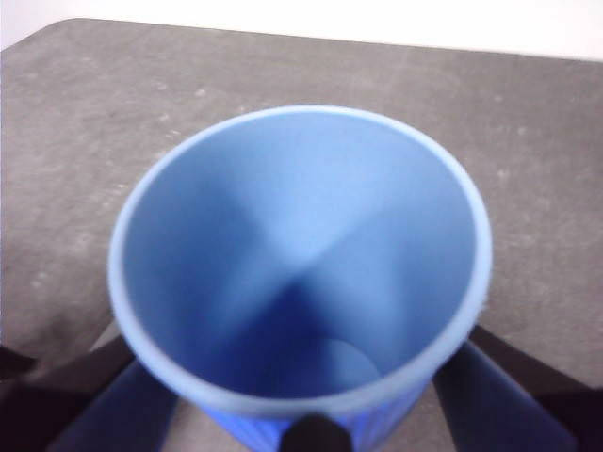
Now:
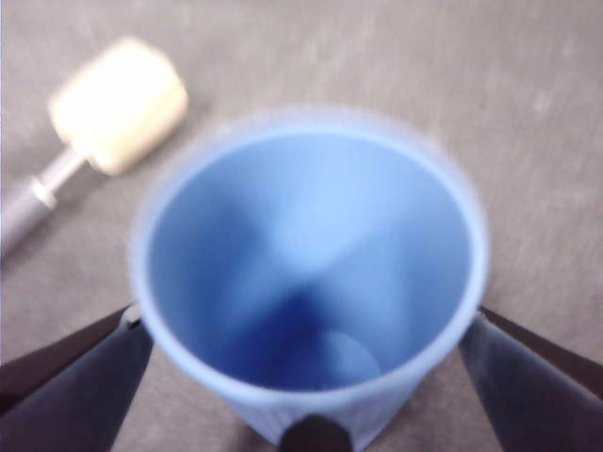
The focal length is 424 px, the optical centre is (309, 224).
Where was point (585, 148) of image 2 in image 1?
[531, 206]
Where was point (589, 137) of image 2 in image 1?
[534, 198]
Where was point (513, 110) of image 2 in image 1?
[483, 179]
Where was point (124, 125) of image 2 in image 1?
hidden
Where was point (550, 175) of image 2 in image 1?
[508, 226]
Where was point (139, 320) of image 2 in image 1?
on the gripper
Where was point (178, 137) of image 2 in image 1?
hidden
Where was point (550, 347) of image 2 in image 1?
on the gripper
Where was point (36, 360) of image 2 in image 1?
on the gripper
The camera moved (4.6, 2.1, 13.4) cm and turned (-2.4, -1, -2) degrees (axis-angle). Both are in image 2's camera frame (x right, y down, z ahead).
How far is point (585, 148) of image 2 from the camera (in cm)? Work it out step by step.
In image 1: (531, 206)
Lens distortion: small
Corrected for the turn = (531, 206) rotated by (2.4, 1, 2) degrees = (542, 196)
Parallax in y = 196 - 148 = 48 px
Pixels from centre = 196 - 224 = -28 px
Depth = (focal length · move down - pixels from centre · move ahead) / parallax = (424 · 2.1 - (-28) · 13.4) / 48 = (890.4 - (-375.2)) / 48 = 1265.6 / 48 = 26.4 cm
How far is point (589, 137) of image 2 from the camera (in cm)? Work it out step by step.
In image 1: (534, 198)
Lens distortion: small
Corrected for the turn = (534, 198) rotated by (2.4, 1, 2) degrees = (545, 188)
Parallax in y = 188 - 137 = 51 px
Pixels from centre = 188 - 224 = -36 px
Depth = (focal length · move down - pixels from centre · move ahead) / parallax = (424 · 2.1 - (-36) · 13.4) / 51 = (890.4 - (-482.4)) / 51 = 1372.8 / 51 = 26.9 cm
